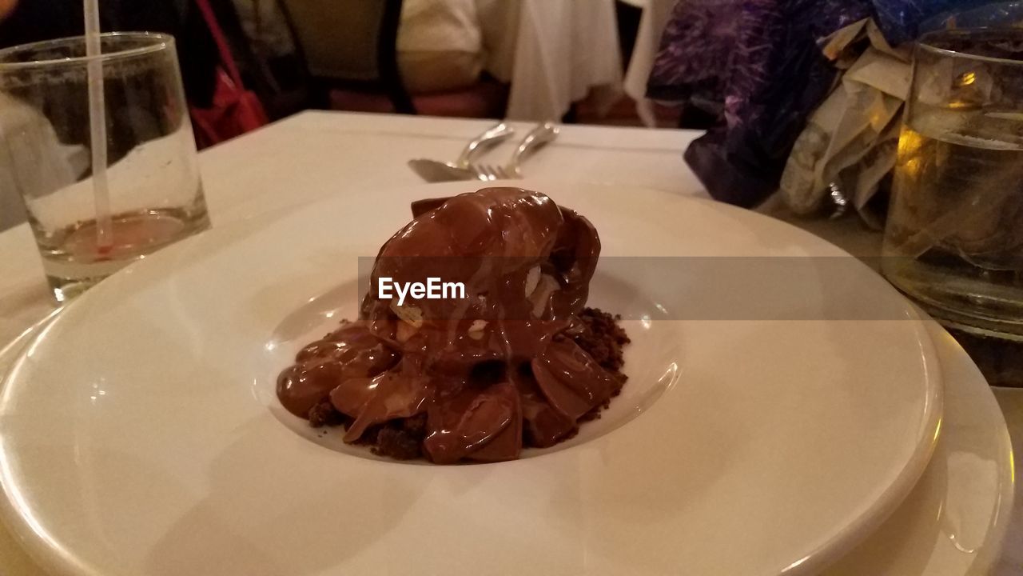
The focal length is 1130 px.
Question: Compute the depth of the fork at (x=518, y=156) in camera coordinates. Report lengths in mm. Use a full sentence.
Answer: The distance between the lens and the fork at (x=518, y=156) is 843mm.

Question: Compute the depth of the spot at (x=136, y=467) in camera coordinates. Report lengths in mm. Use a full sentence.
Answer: The distance between the lens and the spot at (x=136, y=467) is 452mm.

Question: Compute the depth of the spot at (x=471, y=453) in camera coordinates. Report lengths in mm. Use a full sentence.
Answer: The distance between the lens and the spot at (x=471, y=453) is 486mm.

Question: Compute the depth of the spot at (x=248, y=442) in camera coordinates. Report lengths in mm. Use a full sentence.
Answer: The distance between the lens and the spot at (x=248, y=442) is 475mm.

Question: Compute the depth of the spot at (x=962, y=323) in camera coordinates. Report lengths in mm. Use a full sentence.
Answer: The distance between the lens and the spot at (x=962, y=323) is 542mm.

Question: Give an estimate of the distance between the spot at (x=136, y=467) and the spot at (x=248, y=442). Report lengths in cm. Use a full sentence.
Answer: The spot at (x=136, y=467) and the spot at (x=248, y=442) sit about 4.6cm from each other.

